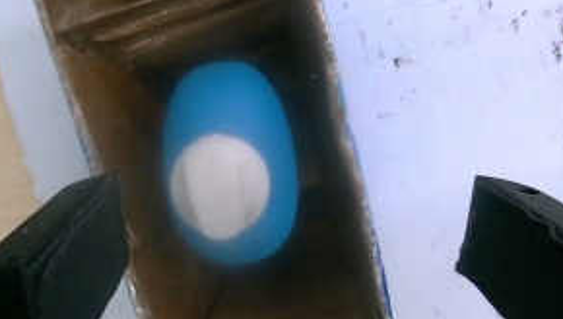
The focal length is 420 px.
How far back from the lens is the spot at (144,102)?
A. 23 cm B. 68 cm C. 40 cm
A.
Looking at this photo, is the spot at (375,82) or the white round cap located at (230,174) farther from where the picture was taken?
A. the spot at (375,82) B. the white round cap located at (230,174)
A.
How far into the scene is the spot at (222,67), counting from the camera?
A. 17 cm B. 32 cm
A.
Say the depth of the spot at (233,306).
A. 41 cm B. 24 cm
B.
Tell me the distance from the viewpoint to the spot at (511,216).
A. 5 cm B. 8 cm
B.
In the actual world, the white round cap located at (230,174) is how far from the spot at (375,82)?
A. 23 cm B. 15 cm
A.
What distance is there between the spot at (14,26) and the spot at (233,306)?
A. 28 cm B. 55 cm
A.
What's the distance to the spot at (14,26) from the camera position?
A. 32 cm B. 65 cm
A.
